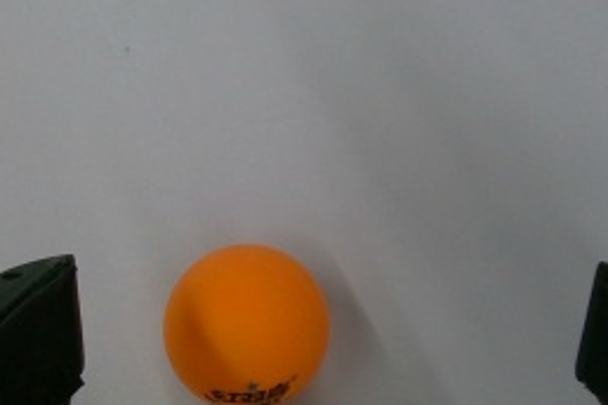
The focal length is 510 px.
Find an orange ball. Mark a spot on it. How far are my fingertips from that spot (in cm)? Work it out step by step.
Where the fingertips would meet: pixel (317, 265), depth: about 11.2 cm
Orange ball: pixel (248, 328), depth: about 10.9 cm
Forward = object depth - fingertip depth = 10.9 - 11.2 = -0.3 cm
Right of the fingertips: about -1.5 cm
Down from the fingertips: about 1.3 cm
Distance = sqrt(forward^2 + right^2 + down^2) = sqrt((-0.3)^2 + (-1.5)^2 + 1.3^2) = 2.0 cm
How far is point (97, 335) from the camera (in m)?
0.146
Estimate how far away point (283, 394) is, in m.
0.114
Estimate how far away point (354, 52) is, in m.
0.169
